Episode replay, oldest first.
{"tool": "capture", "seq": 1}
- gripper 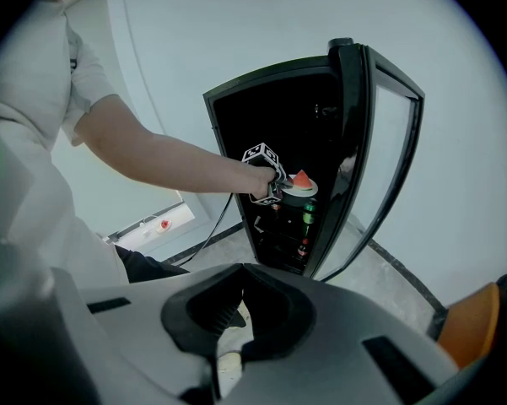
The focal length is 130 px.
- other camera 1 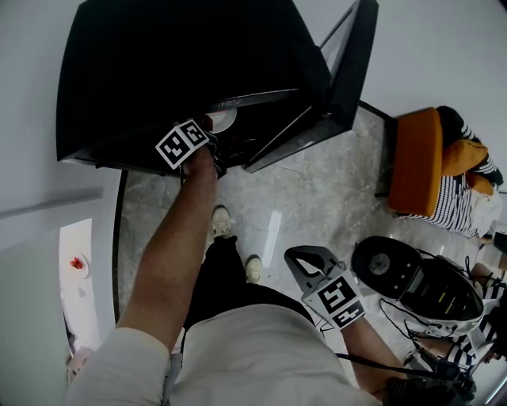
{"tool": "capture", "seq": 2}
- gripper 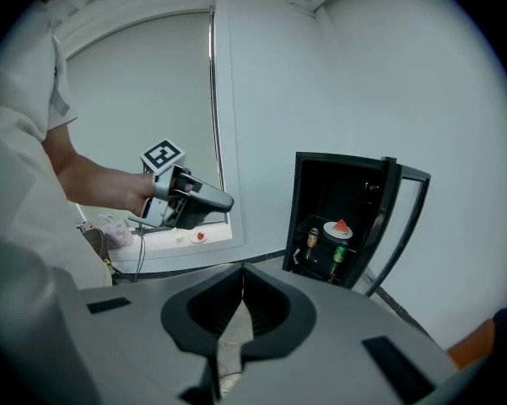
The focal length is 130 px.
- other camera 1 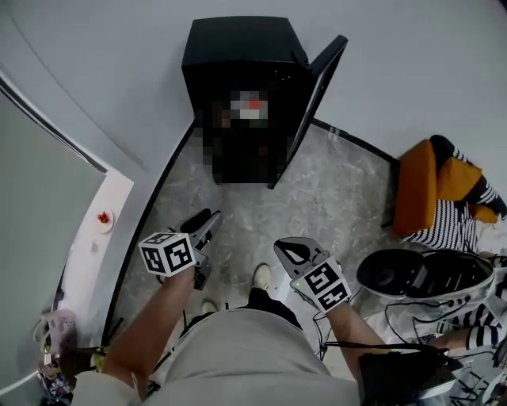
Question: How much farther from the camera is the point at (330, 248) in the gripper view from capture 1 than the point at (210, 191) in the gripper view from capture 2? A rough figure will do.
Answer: 4 inches

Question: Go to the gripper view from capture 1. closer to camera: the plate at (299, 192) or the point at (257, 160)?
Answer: The point at (257, 160)

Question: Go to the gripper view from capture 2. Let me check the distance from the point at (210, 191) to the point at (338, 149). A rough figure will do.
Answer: 52 inches

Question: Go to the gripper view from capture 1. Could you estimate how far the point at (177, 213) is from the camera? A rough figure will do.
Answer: 37 inches

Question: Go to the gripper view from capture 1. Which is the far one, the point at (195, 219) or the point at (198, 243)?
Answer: The point at (198, 243)

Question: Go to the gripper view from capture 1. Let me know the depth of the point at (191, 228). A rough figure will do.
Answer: 37 inches

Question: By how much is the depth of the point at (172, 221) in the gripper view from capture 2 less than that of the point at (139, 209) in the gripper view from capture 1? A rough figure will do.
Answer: 23 inches

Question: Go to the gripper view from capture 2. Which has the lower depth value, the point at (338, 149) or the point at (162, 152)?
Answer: The point at (162, 152)

